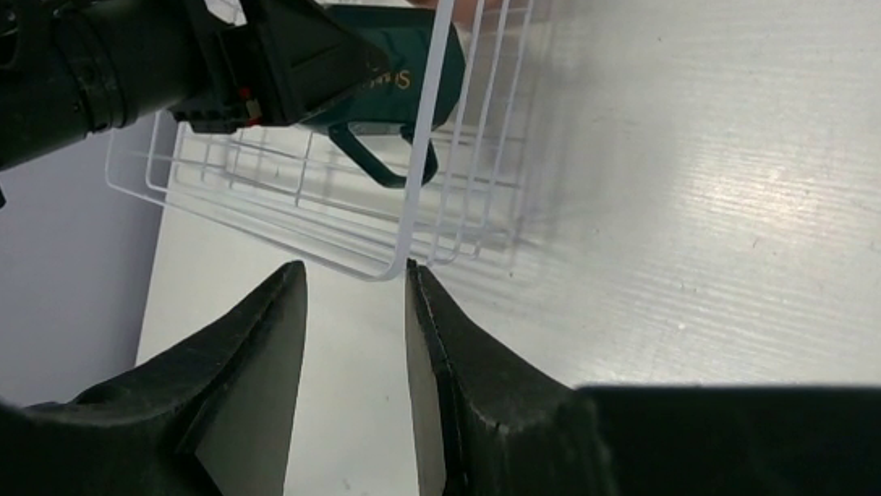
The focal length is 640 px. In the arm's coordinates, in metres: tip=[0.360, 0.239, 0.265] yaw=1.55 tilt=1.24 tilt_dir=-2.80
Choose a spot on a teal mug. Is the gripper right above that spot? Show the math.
Teal mug: pixel (383, 109)
Where the gripper would land: (729, 307)
Gap right in the image ≈ -0.142 m
Gap up in the image ≈ 0.115 m
Image right, in the arm's axes = (cos(yaw), sin(yaw)) = (cos(1.55), sin(1.55)) = (0.021, 1.000)
Image up, in the arm's axes = (-sin(yaw), cos(yaw)) = (-1.000, 0.021)
Move = gap right × image right + gap up × image up = -0.142 × (0.021, 1.000) + 0.115 × (-1.000, 0.021) = (-0.118, -0.140) m
New position = tip + move = (0.360, 0.239) + (-0.118, -0.140) = (0.242, 0.099) m
Distance to move = √((-0.118)² + (-0.140)²) = 0.183 m
Lined up (within 0.02 m)? 0.183 ≥ 0.02, so no
